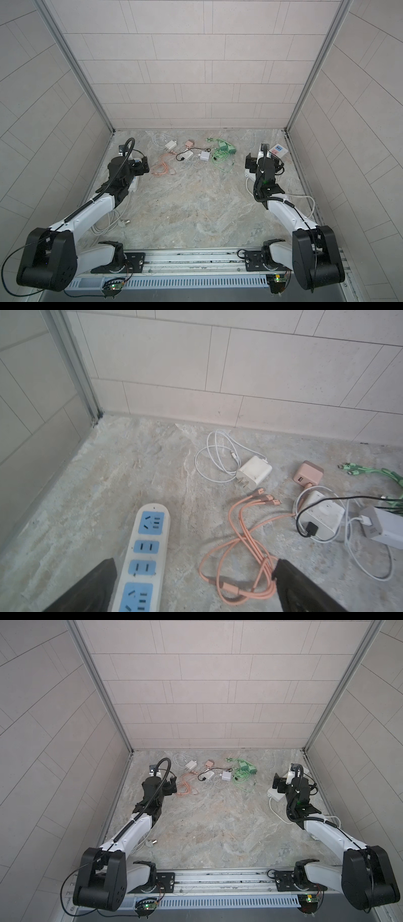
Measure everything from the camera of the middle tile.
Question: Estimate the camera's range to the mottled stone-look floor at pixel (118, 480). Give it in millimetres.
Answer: 327 millimetres

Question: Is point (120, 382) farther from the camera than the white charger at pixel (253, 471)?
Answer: yes

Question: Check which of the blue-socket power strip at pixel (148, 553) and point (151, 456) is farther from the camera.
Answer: point (151, 456)

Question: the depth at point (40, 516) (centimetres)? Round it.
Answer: 27 centimetres

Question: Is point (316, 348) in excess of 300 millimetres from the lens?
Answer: yes

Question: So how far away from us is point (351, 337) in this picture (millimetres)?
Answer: 355 millimetres

